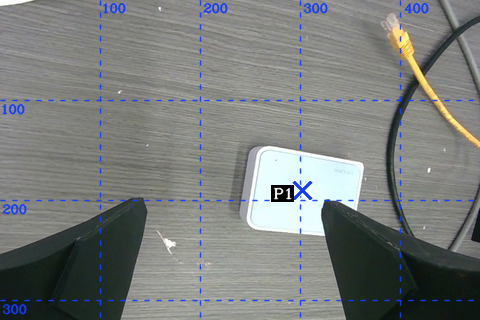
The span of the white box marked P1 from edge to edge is seven centimetres.
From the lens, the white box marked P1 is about twenty-six centimetres away.
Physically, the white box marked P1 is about ten centimetres in length.
